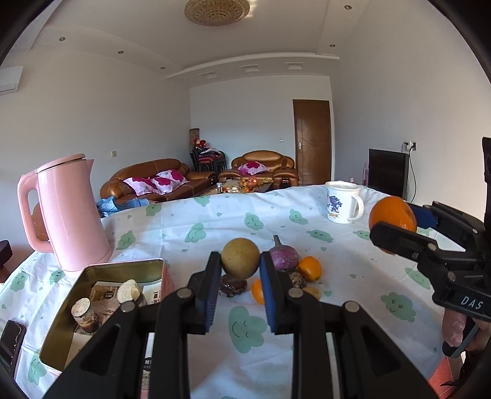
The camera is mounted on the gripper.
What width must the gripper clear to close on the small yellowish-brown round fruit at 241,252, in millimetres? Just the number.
23
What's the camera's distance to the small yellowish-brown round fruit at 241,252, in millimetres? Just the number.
111
